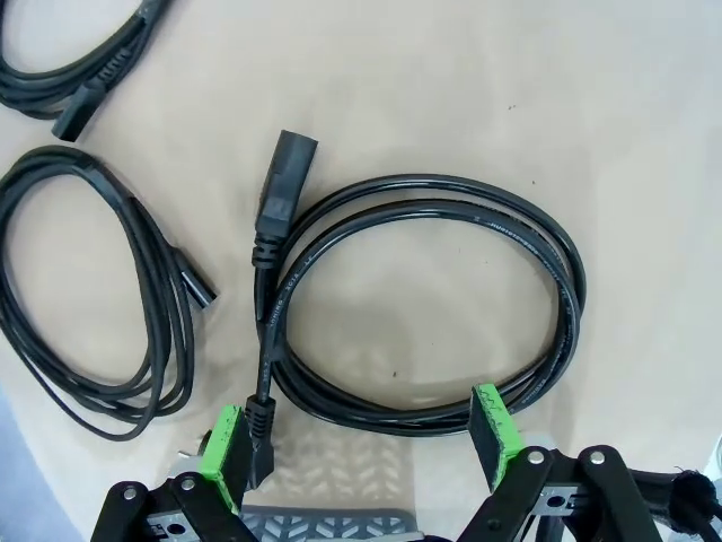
Q1. please estimate depth for the chunky plug seen at (284, 182)
Report lengths in cm.
A1. 16.2 centimetres.

Q2. How far from the camera would you say the spot at pixel (552, 306) is? Report lengths in cm.
A2. 19.8 centimetres.

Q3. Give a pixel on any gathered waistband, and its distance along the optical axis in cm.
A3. I can't tell, because I don't see any gathered waistband.

